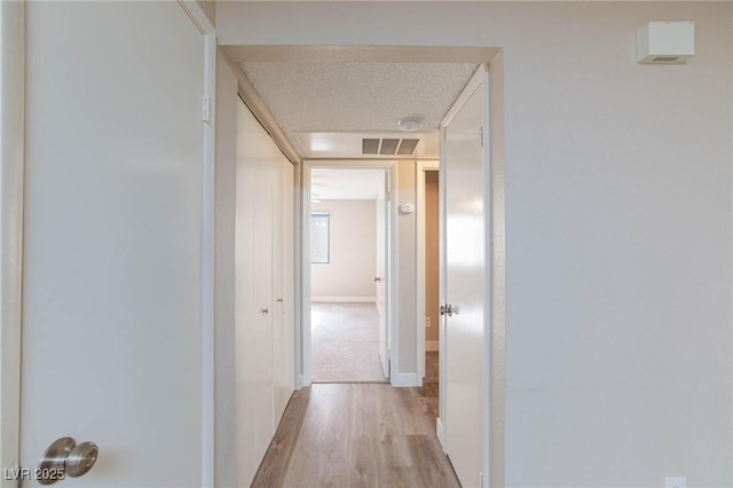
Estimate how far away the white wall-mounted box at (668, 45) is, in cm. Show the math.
Endpoints: (635, 42), (694, 42)
Physical size ≈ 21.3 cm
Size in the image = 694 - 635 = 59 px
Focal length ≈ 330 px
Depth = focal length * physical size / size in the image = 330 * 21.3 / 59 = 119.1 cm
